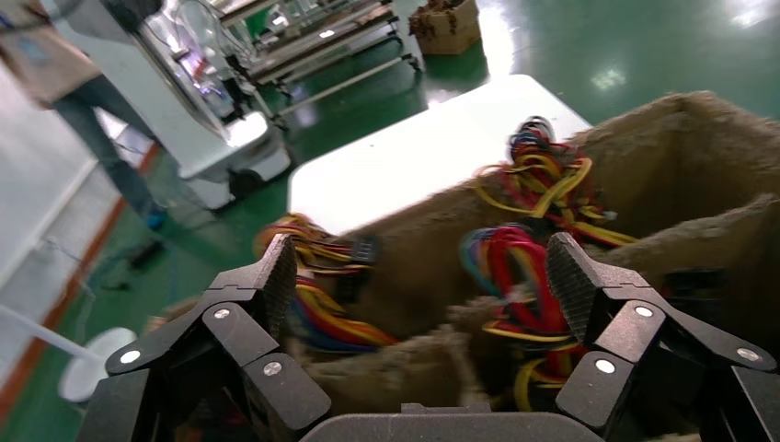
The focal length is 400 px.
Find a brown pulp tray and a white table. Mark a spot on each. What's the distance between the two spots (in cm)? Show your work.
Brown pulp tray: at (699, 138), depth: about 25.0 cm
White table: at (414, 161), depth: about 81.3 cm
Offset in the image plane: about 16.6 cm
Depth offset = 81.3 - 25.0 = 56.3 cm
Total distance = sqrt(offset in the image plane^2 + depth offset^2) = sqrt(16.6^2 + 56.3^2) = 58.7 cm
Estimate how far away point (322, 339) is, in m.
0.222
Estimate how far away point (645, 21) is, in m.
2.350
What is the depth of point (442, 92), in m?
2.637
